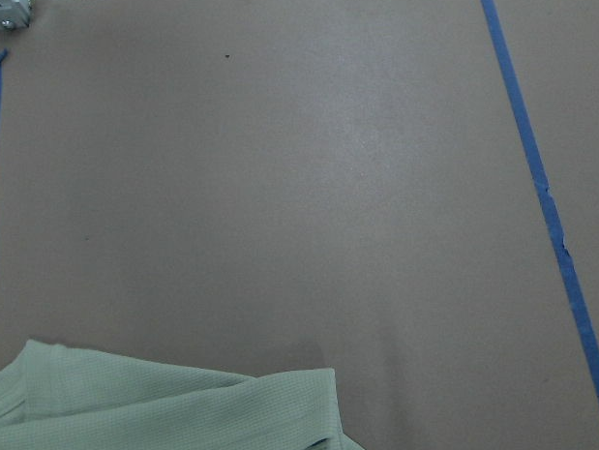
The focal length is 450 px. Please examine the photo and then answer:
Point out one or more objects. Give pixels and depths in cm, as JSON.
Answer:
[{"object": "shirt", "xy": [164, 414], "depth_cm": 28.2}]

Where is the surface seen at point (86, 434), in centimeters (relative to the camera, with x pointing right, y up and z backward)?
(-13.3, -13.1, -28.0)

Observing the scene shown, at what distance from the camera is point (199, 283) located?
30.6cm

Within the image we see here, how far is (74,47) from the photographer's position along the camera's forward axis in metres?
0.36

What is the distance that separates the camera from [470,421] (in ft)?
0.91

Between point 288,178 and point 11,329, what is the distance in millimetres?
215

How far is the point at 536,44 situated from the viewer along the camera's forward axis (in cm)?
35.4

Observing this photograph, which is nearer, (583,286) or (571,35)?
(583,286)

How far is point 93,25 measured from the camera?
0.37m

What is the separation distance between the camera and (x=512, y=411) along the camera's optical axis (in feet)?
0.91

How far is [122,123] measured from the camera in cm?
34.3

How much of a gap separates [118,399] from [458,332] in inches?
8.78

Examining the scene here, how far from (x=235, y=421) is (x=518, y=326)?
0.19 meters

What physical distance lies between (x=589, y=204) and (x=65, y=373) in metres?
0.37

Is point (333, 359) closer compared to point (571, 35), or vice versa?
point (333, 359)

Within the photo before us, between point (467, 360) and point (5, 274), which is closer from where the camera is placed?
point (467, 360)

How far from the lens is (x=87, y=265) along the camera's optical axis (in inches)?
12.26

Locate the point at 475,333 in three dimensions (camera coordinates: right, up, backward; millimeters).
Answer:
(115, -71, -292)
